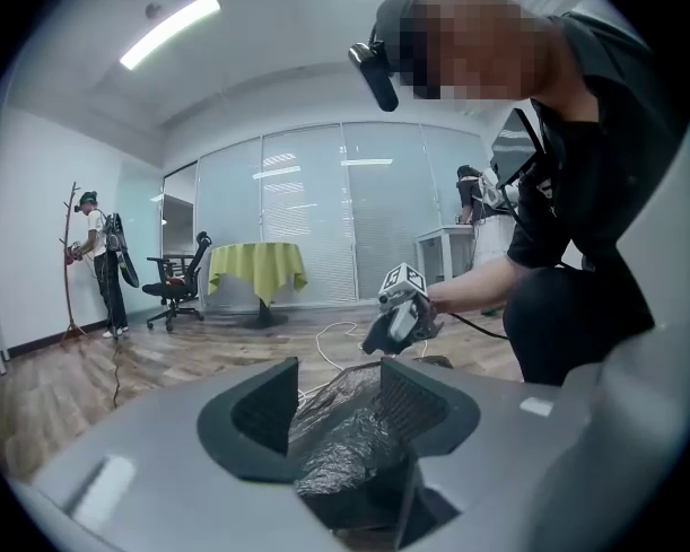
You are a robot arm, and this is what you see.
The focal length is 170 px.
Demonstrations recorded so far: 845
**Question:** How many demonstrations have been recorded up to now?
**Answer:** 845 demonstrations

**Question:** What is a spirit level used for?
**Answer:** It's used to check whether a surface is perfectly horizontal or vertical.

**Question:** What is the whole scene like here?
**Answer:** It's a bright indoor room with a wood-look floor, white walls and a row of glass panels along the back. A table with a yellow-green cloth and a black office chair stand near the glass, and a wooden coat stand is on the left. Someone crouches close to the camera with a device in hand, while two more people are busy on either side of the room.

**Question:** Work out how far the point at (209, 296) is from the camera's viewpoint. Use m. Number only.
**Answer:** 2.04

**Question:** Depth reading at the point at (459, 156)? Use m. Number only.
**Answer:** 1.90

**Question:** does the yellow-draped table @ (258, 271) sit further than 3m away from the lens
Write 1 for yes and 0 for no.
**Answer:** 0

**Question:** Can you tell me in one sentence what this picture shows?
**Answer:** A fisheye view over a gripper shows a person in dark clothes crouching close by in a bright room, with two other people standing further back.

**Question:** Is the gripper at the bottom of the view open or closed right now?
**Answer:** It's open.

